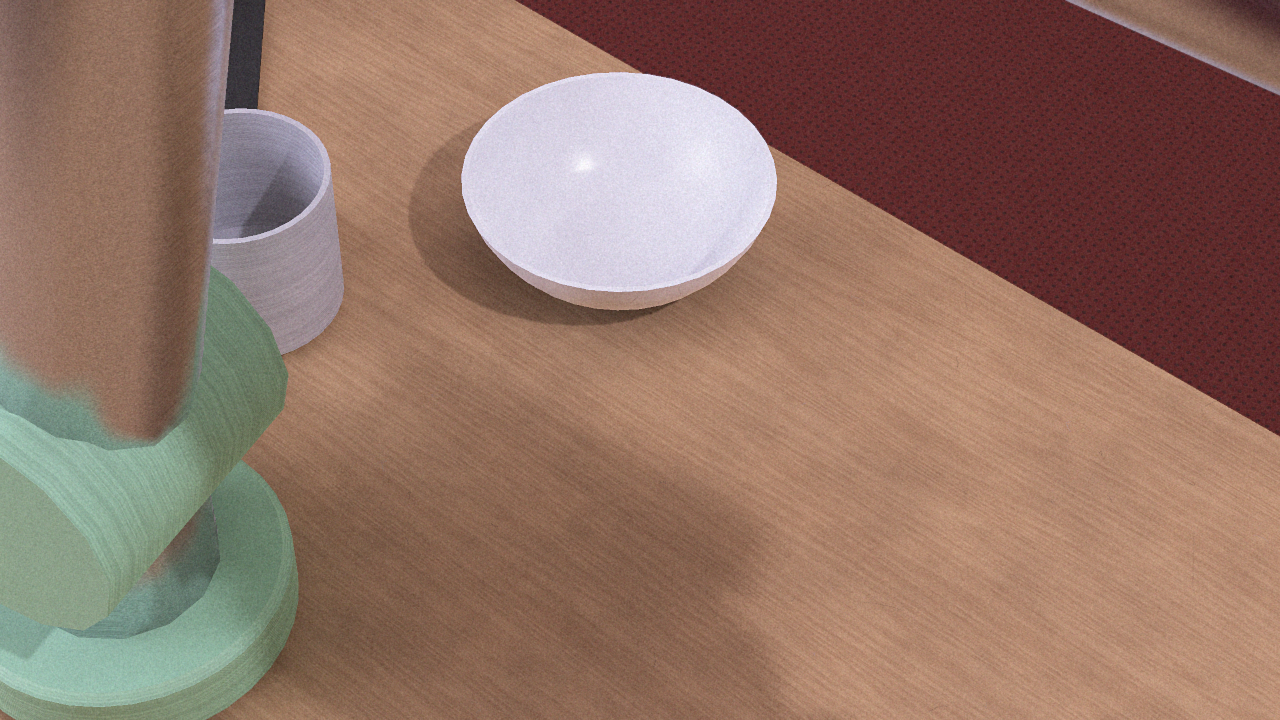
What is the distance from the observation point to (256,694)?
1004mm

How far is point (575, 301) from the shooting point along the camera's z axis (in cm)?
111.5

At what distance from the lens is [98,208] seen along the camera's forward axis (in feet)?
2.531

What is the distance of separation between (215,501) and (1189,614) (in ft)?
1.384

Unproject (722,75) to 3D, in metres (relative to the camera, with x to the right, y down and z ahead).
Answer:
(0.082, -0.284, 2.395)

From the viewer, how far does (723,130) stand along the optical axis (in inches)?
46.56

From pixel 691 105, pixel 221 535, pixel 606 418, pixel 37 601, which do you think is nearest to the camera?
pixel 37 601

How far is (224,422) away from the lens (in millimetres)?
930

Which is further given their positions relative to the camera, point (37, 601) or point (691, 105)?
point (691, 105)

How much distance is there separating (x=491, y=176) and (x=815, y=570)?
26.2 cm

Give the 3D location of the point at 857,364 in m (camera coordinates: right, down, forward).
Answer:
(0.102, 0.002, 1.132)

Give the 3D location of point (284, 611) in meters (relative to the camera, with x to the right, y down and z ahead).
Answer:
(-0.149, 0.105, 1.005)

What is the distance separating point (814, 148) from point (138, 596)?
144.3 cm

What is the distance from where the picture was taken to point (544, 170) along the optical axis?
119.3 centimetres

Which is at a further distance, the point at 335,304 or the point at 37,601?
the point at 335,304

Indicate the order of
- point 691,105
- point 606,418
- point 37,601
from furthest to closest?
point 691,105
point 606,418
point 37,601

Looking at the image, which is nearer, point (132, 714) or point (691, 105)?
point (132, 714)

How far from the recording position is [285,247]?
3.544 feet

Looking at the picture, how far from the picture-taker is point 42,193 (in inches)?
30.19

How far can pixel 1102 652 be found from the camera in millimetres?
1024

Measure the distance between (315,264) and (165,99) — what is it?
1.197 feet

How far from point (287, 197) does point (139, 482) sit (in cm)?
29.4

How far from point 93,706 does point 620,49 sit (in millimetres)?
1538
